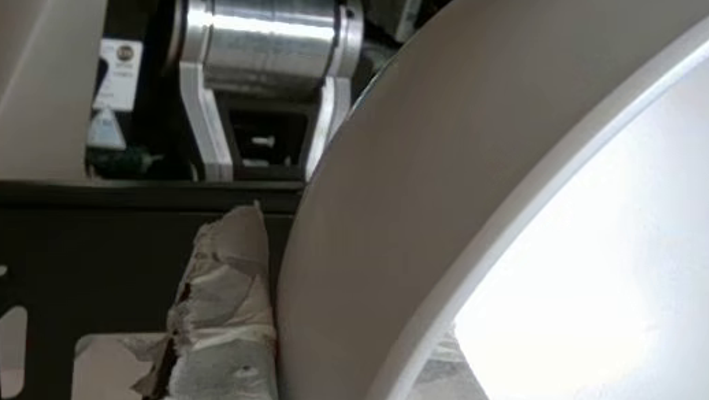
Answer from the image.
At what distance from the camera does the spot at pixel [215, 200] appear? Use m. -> 0.287 m.
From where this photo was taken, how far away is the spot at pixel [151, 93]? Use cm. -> 77.1 cm.
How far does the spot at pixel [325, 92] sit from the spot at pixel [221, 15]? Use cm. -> 12.0 cm.
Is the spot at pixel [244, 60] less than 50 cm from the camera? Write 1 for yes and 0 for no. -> 0
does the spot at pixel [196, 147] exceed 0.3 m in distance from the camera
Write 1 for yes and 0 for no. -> 1
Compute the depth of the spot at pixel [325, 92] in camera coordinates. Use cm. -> 82.1 cm.
